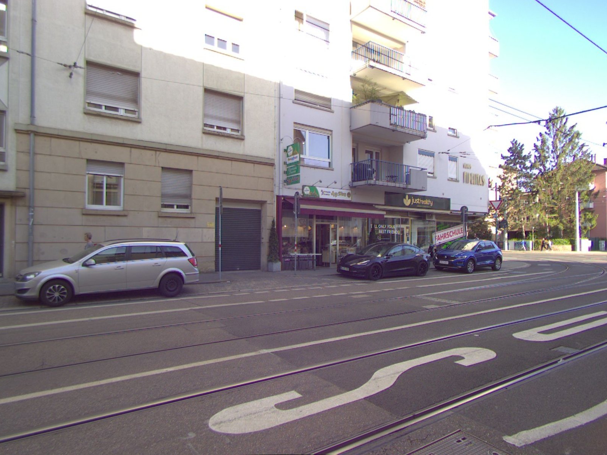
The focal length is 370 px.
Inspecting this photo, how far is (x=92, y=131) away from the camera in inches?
487

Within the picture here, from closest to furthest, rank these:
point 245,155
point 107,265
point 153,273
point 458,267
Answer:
point 107,265 → point 153,273 → point 245,155 → point 458,267

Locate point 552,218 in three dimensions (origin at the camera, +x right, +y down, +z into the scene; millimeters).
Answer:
(35622, -1288, 54831)

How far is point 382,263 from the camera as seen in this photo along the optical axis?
15.0 m

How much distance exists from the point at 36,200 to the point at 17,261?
1.90m

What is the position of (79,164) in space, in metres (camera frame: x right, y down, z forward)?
(-7.48, -2.03, 12.23)

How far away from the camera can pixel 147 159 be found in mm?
13481

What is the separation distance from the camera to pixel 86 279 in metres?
8.93

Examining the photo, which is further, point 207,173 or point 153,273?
point 207,173

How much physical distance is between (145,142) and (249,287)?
6.47 meters

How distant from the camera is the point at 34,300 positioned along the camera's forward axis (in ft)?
28.4

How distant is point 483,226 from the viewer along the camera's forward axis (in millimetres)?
62521

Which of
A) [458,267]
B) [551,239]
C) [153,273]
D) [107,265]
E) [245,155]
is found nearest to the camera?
[107,265]

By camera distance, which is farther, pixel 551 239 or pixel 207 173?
pixel 551 239

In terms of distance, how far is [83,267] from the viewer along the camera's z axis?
29.3 feet

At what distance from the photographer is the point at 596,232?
59.7 metres

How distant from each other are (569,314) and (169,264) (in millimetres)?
9254

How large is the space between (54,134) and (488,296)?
44.7ft

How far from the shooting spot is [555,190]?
55788 millimetres

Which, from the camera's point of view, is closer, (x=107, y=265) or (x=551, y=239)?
(x=107, y=265)

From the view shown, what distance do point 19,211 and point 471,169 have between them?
25.2m

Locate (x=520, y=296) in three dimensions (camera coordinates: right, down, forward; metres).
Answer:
(5.38, 1.65, 9.46)

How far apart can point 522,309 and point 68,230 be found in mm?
13035
